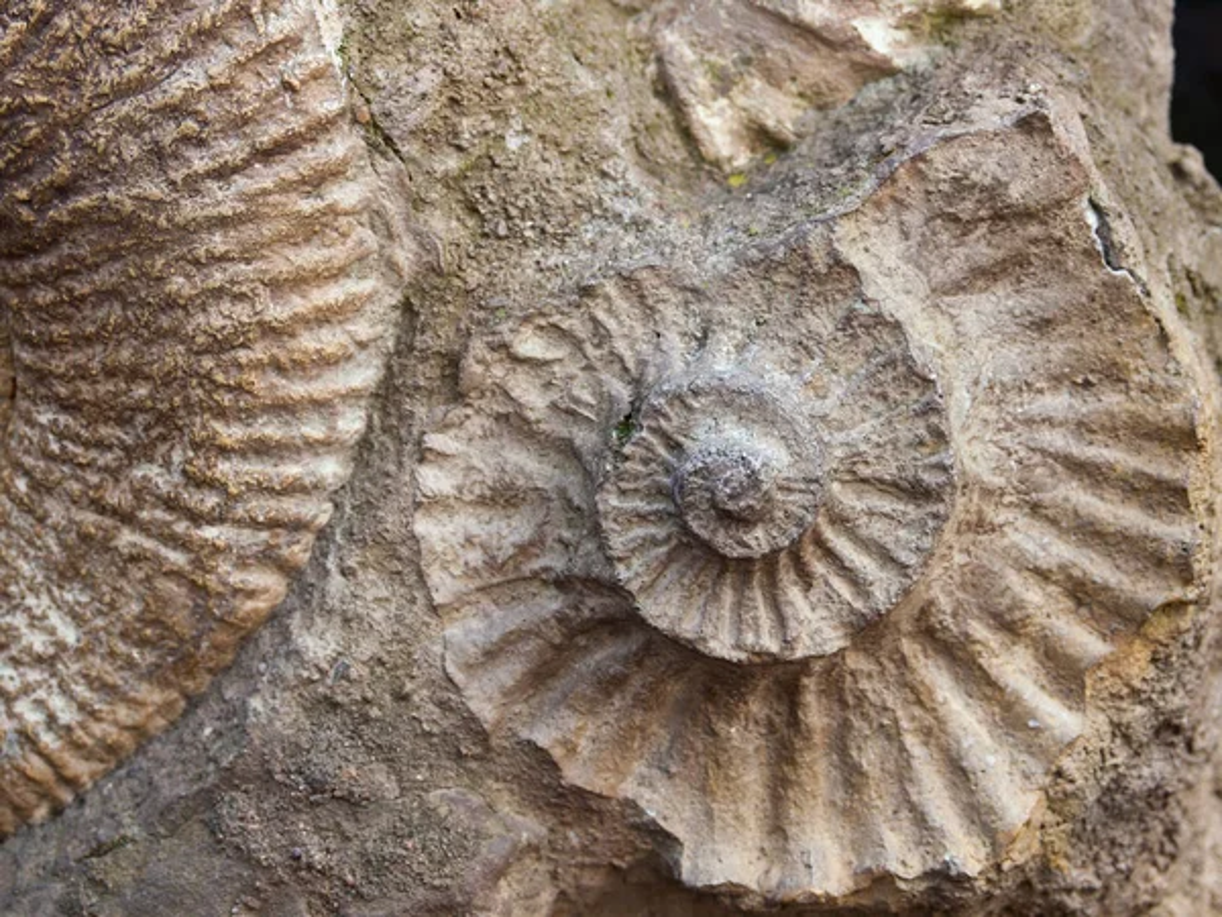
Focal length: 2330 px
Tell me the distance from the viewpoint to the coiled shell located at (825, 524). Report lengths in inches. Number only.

13.6

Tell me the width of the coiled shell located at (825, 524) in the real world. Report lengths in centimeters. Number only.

12.0

